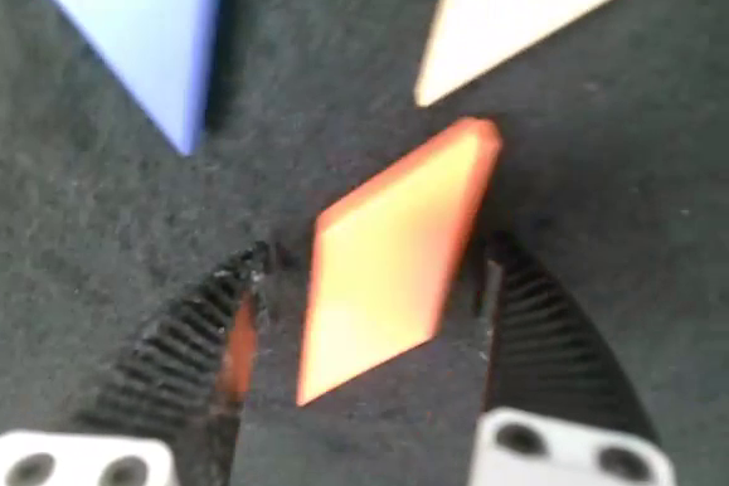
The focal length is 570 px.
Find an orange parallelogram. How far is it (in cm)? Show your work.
Pixel: (392, 239)
Endpoints: (316, 236), (450, 282)
Size in the image = √((450 - 316)² + (282 - 236)²) = 142 px
True size ≈ 2.8 cm
Distance from the camera = focal length · true size / size in the image = 570 · 2.8 / 142 = 11.2 cm
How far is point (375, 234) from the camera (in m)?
0.11
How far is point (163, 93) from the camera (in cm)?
9.4
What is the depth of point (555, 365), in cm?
8.9
